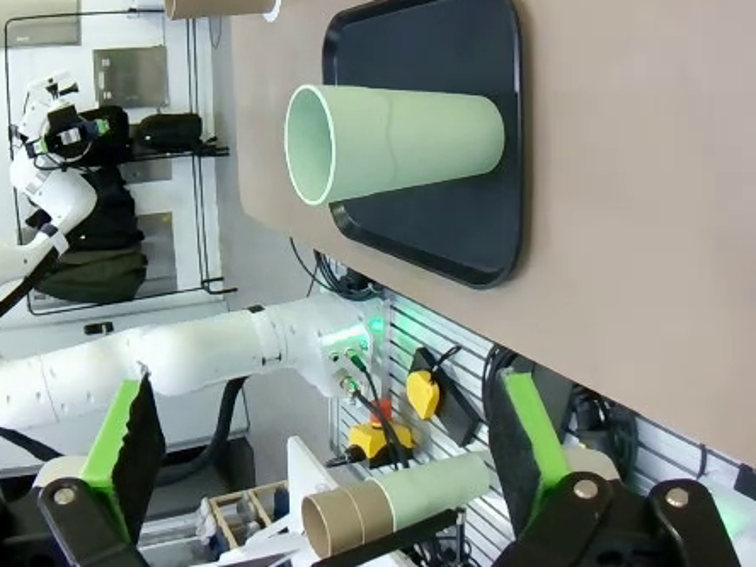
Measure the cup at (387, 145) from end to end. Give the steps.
True span ≈ 17.2 cm
Edges: (285, 145), (503, 145)
Span in pixels = 503 - 285 = 218 px
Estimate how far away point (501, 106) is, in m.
0.474
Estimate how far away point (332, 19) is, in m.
0.695
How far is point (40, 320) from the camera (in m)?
3.842
